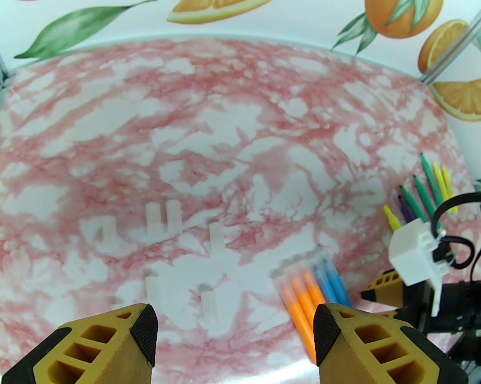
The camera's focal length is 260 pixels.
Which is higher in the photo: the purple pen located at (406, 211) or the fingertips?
the purple pen located at (406, 211)
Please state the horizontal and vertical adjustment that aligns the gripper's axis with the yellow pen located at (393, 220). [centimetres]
right 25.5 cm, down 10.3 cm
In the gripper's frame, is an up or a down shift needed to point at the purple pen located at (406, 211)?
down
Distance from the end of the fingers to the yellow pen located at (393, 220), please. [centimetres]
34.0 cm
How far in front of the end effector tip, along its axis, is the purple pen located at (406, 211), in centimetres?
21.9 cm
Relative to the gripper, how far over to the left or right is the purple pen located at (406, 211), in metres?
right 0.299 m
